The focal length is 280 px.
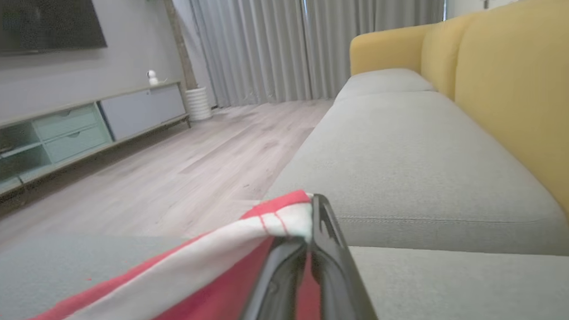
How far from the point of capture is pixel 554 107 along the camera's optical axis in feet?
1.555

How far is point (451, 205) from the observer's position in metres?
0.428

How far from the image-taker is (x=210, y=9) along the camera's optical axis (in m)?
3.653

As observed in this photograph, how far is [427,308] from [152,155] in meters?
2.378

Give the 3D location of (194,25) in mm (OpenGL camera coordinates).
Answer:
(-1159, 1737, -3780)

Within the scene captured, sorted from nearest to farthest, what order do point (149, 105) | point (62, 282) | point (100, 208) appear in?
1. point (62, 282)
2. point (100, 208)
3. point (149, 105)

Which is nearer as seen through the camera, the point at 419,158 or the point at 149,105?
the point at 419,158

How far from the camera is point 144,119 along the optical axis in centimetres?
247.6

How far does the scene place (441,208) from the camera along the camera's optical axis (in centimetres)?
42.8

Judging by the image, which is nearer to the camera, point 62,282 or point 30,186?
point 62,282

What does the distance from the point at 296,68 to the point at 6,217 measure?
301.4 cm

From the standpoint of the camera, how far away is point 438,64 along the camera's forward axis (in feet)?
5.019

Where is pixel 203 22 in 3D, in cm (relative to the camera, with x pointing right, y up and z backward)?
(-103.2, 176.1, -373.5)

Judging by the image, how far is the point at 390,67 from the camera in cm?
242.0

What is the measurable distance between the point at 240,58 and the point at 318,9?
1.158m

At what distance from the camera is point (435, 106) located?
96.6cm

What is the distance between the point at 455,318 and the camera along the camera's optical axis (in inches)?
8.51

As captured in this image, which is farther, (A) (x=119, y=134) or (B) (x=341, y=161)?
(A) (x=119, y=134)

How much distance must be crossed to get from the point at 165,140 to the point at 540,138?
2747 millimetres

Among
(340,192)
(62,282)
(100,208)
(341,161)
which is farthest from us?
(100,208)

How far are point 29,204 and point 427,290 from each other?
2240mm

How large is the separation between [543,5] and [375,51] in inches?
77.55

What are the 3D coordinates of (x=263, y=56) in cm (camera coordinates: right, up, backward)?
(-26.0, 131.2, -364.9)
